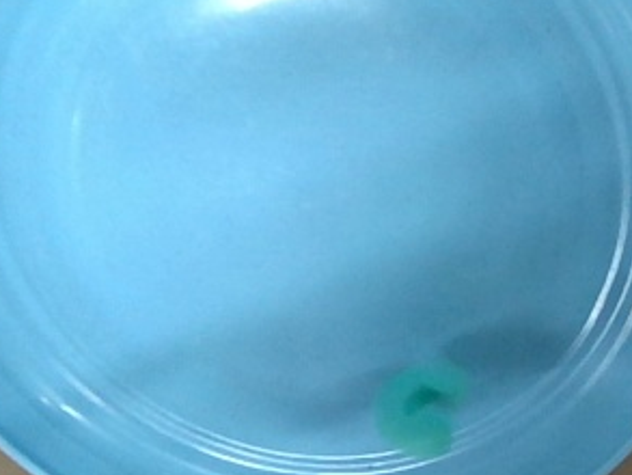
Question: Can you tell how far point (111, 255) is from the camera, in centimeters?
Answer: 22.3

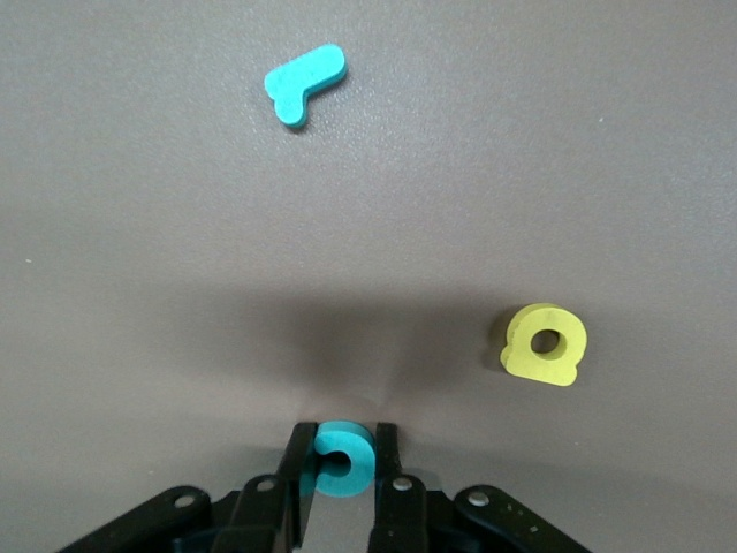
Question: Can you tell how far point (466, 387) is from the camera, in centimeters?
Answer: 15.4

